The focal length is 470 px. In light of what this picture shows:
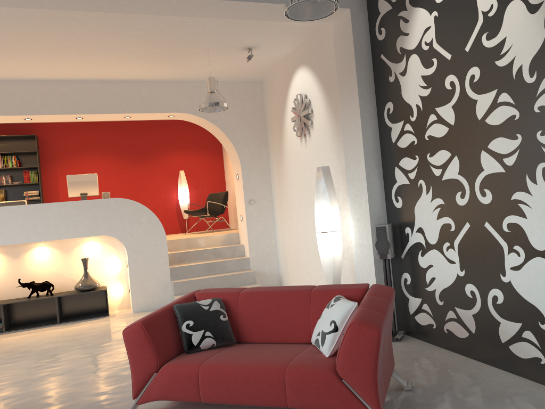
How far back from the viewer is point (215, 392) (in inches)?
119

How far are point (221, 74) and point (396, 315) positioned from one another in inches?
178

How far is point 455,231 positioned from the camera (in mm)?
3900

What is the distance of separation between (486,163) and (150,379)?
2.88 m

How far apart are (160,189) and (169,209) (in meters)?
0.46

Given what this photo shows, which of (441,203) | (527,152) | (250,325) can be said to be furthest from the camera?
(441,203)

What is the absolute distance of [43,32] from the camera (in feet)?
16.8

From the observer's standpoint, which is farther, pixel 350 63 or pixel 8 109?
pixel 8 109

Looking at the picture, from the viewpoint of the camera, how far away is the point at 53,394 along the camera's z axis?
392 centimetres

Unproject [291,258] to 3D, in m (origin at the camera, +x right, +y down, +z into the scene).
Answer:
(0.30, 0.84, 7.34)

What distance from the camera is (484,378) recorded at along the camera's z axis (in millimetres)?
3430

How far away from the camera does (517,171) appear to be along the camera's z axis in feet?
10.7

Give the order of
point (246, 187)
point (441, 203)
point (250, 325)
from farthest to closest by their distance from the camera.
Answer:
point (246, 187)
point (441, 203)
point (250, 325)

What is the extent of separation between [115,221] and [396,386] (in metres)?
4.97

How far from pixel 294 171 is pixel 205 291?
11.0ft

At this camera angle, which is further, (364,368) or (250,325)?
(250,325)

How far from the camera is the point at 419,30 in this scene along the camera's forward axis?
13.5ft

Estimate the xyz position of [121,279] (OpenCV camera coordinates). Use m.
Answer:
(-2.39, 1.19, 7.47)

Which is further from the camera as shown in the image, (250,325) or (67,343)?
(67,343)

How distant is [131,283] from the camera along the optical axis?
7.09 metres

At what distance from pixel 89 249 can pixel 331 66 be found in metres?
4.57

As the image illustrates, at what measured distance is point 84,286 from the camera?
6925 millimetres

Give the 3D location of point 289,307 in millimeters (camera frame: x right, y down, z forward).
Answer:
(126, 776, 3555)
